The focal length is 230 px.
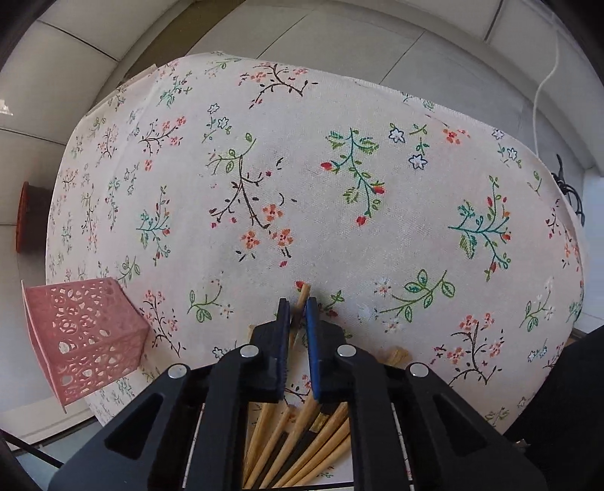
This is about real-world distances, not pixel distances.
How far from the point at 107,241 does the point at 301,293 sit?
0.199 metres

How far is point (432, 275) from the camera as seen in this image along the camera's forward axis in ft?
0.348

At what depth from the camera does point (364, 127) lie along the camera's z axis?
0.371 ft

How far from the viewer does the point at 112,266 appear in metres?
0.171

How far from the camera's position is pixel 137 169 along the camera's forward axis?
0.160 metres

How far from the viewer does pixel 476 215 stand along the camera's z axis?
3.86 inches

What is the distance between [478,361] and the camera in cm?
9.6

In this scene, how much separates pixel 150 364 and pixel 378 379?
0.197 meters

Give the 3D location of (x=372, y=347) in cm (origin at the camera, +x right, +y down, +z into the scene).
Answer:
(4.1, 5.4, 11.4)

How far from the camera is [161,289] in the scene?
15.1cm

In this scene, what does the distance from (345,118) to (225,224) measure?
0.309 ft

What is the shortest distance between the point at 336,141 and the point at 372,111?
0.030 metres

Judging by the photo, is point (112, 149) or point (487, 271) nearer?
point (487, 271)

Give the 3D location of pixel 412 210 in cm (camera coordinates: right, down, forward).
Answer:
(5.9, -2.0, 10.8)

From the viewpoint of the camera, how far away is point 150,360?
0.527 ft

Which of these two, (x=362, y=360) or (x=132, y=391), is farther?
(x=132, y=391)

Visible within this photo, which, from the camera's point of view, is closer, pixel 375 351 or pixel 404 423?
pixel 404 423
